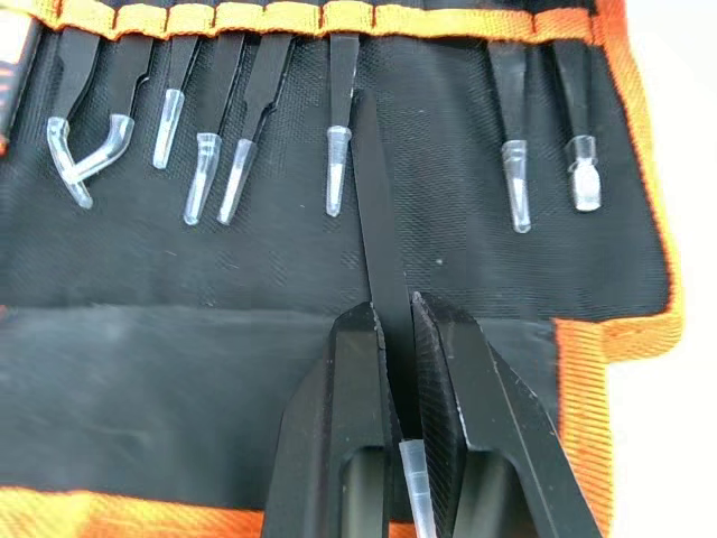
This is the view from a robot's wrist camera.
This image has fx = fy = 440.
- Along the viewing direction, how far away is the point at (397, 36) (inches)?
- 5.1 inches.
- which one is more distant the point at (478, 415) or the point at (38, 513)
- My answer is the point at (38, 513).
- Less than 4.8 inches between the lens and the point at (245, 441)? True or false?
- true
- Between the point at (494, 407) and the point at (422, 325), which is further from where the shot was taken?
- The point at (422, 325), I'd say.
